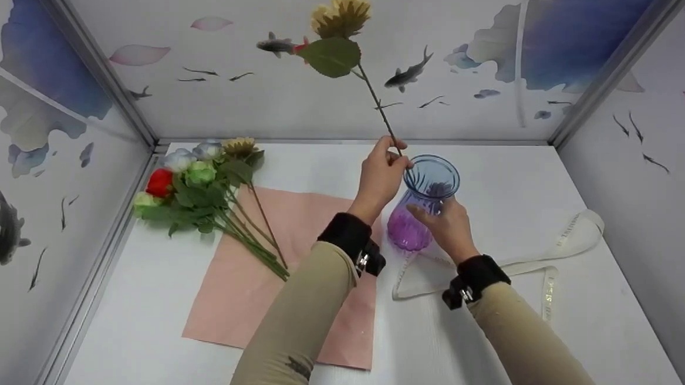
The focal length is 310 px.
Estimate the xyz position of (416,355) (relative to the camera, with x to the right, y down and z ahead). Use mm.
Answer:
(138, 303, 588)

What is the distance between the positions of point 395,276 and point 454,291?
0.17m

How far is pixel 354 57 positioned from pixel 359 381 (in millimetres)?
547

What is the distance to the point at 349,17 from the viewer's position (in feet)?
1.43

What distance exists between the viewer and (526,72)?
0.76 metres

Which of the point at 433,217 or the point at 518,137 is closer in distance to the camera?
the point at 433,217

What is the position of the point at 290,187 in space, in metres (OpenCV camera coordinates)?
(-0.131, -0.012, 0.790)

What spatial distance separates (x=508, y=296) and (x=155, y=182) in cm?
73.9

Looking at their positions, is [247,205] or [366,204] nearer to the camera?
[366,204]

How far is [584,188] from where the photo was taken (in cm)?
82.3

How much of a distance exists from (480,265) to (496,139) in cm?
59.3

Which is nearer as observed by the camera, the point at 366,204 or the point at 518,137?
the point at 366,204

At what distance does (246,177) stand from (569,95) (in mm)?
868

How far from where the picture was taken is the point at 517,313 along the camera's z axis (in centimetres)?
41.9

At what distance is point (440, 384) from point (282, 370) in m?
0.38

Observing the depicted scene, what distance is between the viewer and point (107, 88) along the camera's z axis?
749 millimetres

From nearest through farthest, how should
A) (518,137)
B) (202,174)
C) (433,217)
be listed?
1. (433,217)
2. (202,174)
3. (518,137)

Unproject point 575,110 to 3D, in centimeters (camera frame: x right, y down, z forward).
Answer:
(63.3, -22.4, 84.4)

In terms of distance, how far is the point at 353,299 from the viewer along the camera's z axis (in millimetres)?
642

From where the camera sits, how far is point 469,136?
954mm

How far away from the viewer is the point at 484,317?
17.94 inches

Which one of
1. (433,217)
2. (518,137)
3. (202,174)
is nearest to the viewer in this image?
(433,217)

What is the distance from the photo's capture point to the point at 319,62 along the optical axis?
0.46 m
